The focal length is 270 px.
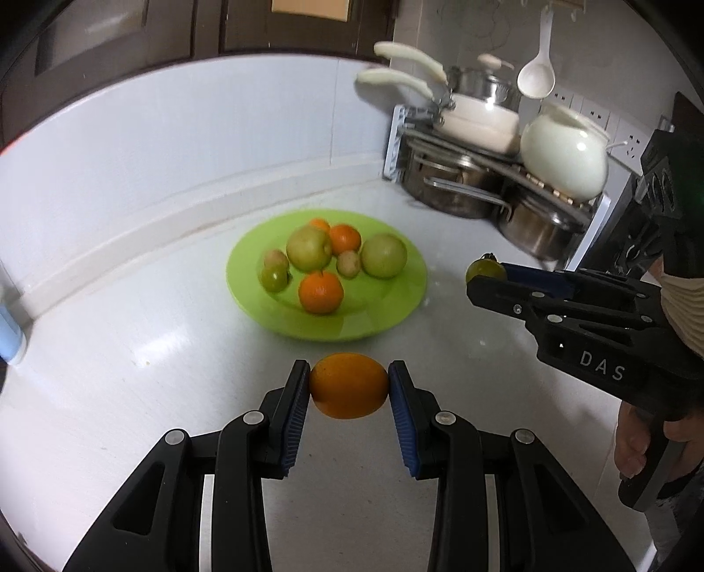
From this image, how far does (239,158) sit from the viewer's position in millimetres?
337

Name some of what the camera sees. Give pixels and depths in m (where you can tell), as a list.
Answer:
- orange (349,386): 0.106 m
- white counter (110,396)

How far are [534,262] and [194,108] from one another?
0.57m

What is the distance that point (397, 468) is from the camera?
0.17 metres

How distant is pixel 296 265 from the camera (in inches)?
10.98

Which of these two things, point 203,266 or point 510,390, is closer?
point 510,390

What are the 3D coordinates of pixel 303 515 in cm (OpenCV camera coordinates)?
(-3.1, 14.5, 13.7)

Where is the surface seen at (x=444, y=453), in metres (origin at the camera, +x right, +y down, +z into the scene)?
(0.027, 0.044, 0.065)

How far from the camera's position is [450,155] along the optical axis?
0.37 meters

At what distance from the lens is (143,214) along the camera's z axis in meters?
0.28

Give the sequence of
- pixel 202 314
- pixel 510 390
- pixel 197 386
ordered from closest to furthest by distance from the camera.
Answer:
pixel 197 386 < pixel 510 390 < pixel 202 314

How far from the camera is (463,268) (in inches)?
13.48

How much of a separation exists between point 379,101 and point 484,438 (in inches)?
21.22

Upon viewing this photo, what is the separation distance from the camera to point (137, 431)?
6.01 inches

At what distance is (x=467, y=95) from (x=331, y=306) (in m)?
0.42

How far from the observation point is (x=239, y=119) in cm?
29.5

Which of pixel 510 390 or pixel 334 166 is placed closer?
pixel 510 390

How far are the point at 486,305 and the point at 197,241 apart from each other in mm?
360
